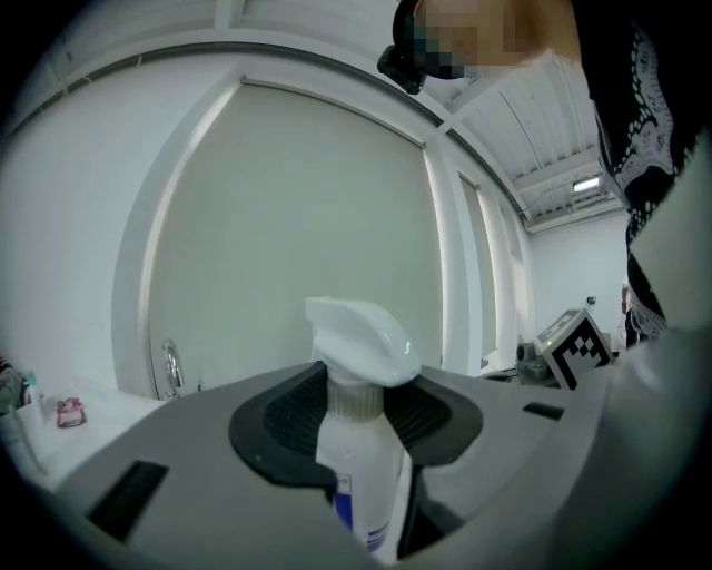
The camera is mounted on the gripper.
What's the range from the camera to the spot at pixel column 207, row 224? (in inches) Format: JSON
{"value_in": 20.5}
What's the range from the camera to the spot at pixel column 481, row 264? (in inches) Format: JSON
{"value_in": 56.8}
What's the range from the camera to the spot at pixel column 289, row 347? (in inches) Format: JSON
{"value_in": 24.6}
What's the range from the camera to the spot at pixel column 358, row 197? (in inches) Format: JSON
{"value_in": 33.8}
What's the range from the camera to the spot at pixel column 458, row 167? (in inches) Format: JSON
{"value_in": 58.0}
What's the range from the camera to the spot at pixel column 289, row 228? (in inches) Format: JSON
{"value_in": 26.7}
